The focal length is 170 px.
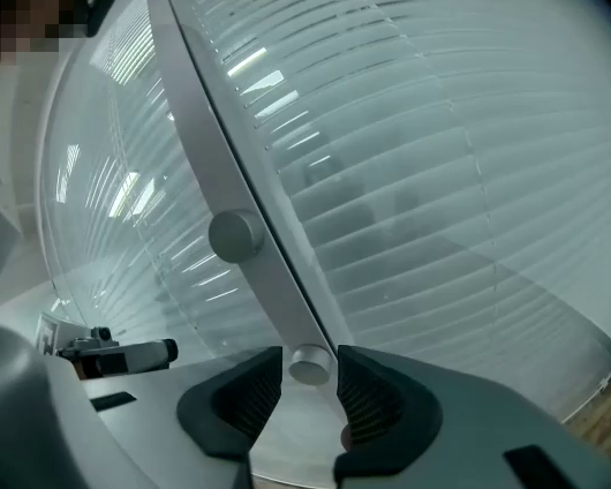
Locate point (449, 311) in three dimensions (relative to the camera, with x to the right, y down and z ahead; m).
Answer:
(0.114, 0.051, 0.108)

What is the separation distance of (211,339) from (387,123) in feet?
0.87

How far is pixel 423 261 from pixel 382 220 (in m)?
0.04

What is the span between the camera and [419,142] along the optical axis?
86 millimetres

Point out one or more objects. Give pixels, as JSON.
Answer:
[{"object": "round knob", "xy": [310, 365]}]

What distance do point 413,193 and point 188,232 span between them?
187mm

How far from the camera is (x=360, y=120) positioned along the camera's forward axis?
3.61 inches

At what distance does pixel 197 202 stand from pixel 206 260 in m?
0.05

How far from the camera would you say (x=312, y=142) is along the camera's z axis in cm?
10.3

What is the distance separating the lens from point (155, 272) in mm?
173

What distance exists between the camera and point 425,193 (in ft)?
0.31

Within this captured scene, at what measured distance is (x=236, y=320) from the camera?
163mm

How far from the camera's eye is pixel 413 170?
93mm

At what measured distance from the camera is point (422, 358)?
0.12m

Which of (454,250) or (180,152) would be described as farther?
(180,152)

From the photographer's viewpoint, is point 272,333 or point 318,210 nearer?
point 318,210

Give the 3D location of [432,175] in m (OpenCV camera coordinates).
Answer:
(0.078, -0.044, 0.090)
